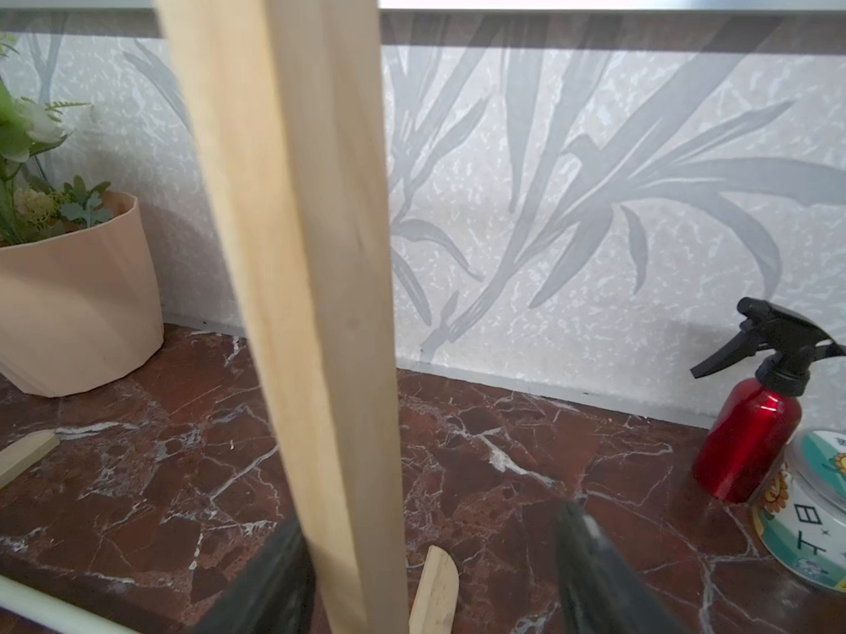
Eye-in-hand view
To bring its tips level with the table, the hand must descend 23.7 centimetres.
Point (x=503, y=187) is 21.8 centimetres above the table.
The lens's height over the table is 32.9 centimetres.
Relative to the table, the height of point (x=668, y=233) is 18.9 centimetres.
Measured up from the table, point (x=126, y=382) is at 0.0 centimetres.
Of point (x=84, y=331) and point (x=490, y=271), point (x=84, y=331) is lower.
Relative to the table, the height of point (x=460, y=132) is 26.8 centimetres.
